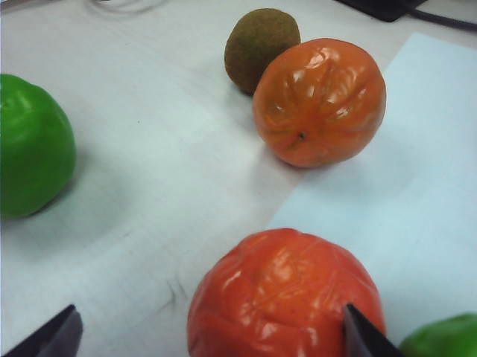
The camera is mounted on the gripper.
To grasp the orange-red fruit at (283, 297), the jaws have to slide right.
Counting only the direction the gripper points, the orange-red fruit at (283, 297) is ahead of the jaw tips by 1.2 cm.
